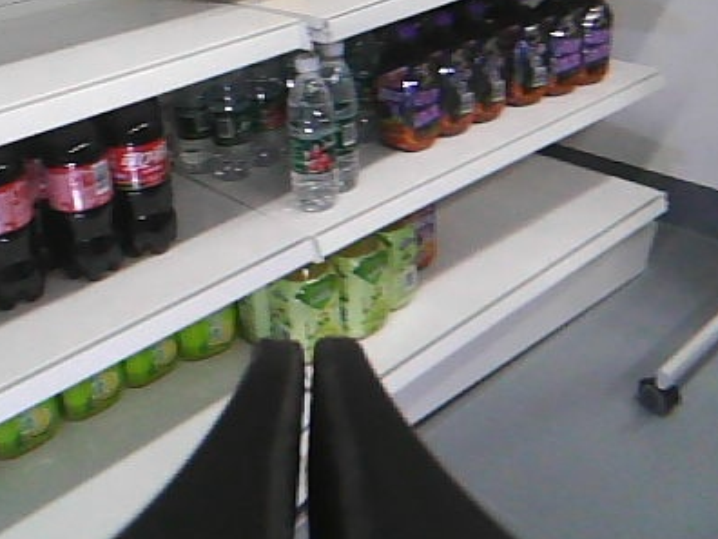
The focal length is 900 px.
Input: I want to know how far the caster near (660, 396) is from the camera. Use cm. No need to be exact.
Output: 152
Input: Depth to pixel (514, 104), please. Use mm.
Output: 1606
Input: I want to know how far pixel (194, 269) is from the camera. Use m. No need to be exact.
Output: 1.15
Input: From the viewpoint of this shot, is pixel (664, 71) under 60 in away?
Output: no
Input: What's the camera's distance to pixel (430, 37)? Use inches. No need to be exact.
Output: 56
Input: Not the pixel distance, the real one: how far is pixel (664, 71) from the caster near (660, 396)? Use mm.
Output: 777
